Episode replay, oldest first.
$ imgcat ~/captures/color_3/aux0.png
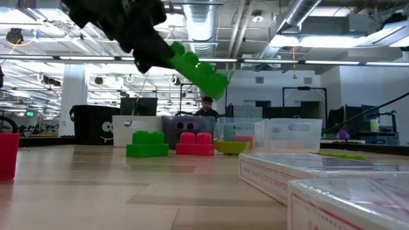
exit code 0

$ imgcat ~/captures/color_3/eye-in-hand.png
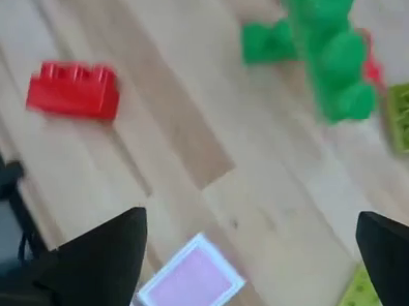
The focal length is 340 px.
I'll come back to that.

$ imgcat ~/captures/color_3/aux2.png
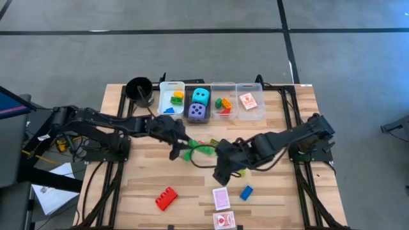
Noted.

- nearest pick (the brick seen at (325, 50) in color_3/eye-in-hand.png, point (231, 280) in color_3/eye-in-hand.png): brick seen at (325, 50) in color_3/eye-in-hand.png
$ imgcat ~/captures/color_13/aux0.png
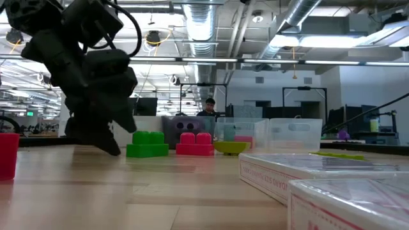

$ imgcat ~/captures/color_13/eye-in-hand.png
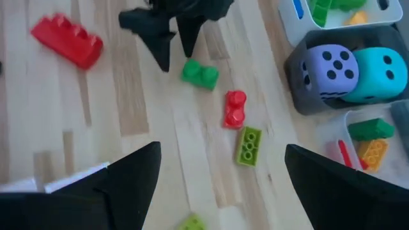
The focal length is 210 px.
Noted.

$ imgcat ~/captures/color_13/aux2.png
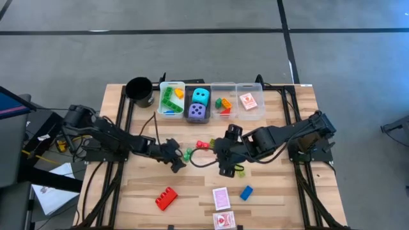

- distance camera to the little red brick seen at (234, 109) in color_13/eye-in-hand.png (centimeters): 35
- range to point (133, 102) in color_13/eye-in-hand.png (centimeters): 36
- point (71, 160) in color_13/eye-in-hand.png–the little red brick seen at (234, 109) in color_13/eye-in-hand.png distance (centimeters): 27
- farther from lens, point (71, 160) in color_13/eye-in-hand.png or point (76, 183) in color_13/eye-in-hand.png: point (71, 160) in color_13/eye-in-hand.png
